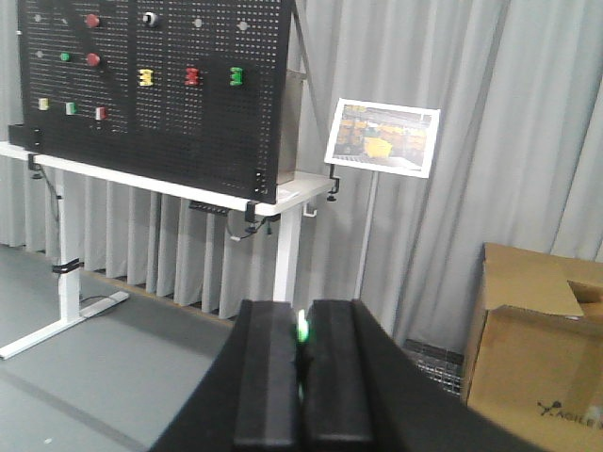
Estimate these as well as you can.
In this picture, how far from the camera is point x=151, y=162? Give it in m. 1.43m
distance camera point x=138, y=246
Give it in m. 2.46m
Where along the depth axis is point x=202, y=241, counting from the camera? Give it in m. 2.26m
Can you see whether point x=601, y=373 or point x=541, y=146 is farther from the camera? point x=541, y=146
